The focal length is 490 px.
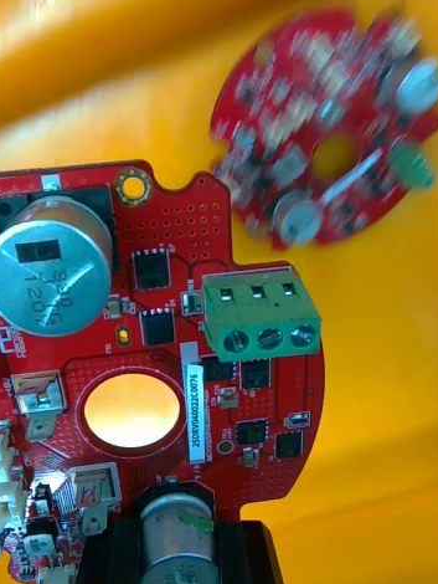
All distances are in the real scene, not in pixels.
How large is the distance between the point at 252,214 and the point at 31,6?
11.2 centimetres

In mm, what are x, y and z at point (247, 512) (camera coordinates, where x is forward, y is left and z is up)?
(282, -17, -128)

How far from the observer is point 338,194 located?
0.687 ft

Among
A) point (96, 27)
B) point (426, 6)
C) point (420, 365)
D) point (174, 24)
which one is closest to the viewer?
point (96, 27)

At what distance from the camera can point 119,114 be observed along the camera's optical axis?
19.4 centimetres

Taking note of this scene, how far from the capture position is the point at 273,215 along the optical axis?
208 mm

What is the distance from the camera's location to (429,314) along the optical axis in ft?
0.793

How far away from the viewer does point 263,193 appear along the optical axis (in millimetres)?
203

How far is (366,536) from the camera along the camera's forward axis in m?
0.272

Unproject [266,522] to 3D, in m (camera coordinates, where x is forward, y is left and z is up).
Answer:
(0.286, -0.028, -0.136)

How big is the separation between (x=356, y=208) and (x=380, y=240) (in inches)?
0.84

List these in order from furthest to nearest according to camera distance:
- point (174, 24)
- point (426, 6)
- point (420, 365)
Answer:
point (420, 365)
point (426, 6)
point (174, 24)

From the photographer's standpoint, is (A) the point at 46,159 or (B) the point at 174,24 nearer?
(B) the point at 174,24

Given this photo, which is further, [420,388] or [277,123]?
[420,388]

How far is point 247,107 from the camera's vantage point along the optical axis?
0.186 m

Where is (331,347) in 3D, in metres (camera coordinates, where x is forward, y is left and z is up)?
(0.245, -0.055, -0.027)

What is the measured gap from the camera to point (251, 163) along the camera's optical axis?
0.196 metres

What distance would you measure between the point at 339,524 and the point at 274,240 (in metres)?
0.175

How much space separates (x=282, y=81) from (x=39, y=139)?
0.099 m

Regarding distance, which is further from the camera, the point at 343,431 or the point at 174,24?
the point at 343,431

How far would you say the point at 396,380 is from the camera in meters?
0.255

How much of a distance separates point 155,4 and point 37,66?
4.0 centimetres

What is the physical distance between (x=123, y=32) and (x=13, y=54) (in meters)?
0.038
